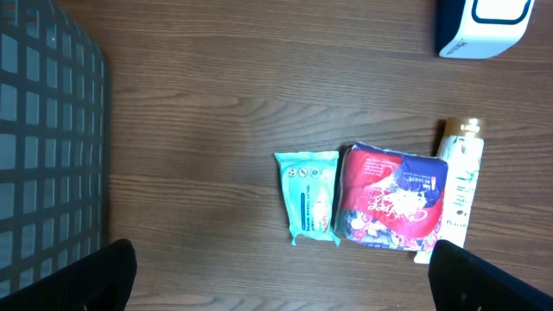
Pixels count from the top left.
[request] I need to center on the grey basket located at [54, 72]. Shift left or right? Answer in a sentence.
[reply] From the hand's current position, the grey basket located at [54, 72] is to the left.
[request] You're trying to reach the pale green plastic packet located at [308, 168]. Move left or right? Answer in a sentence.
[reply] From the hand's current position, the pale green plastic packet located at [308, 168] is to the right.
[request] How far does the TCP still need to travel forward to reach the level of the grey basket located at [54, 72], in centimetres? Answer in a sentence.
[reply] The forward distance from the fingertips along the approach axis to the grey basket located at [54, 72] is 19.1 cm.
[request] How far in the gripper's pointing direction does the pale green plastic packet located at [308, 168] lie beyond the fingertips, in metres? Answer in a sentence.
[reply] Measured along the approach axis, the fingertips are short of the pale green plastic packet located at [308, 168] by 0.263 m.
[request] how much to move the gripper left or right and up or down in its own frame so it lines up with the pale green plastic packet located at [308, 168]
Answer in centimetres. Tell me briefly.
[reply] Move 4.1 cm to the right and 10.8 cm down.
